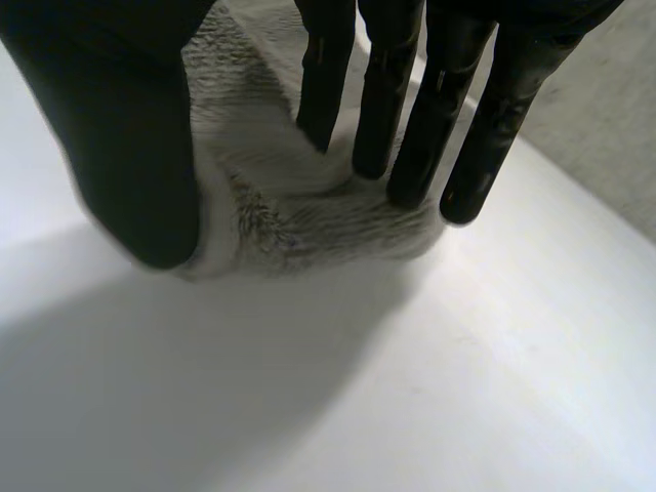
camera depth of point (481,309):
0.35 meters
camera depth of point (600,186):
0.59 meters
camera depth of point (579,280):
0.44 meters
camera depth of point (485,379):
0.31 meters
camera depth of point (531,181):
0.55 meters
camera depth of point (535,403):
0.31 meters
